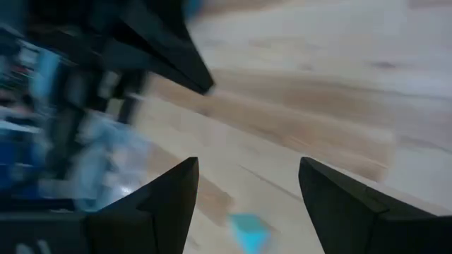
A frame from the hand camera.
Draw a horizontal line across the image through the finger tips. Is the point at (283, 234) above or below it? Below
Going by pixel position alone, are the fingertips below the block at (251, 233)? No
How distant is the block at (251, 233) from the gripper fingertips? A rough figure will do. About 19 centimeters
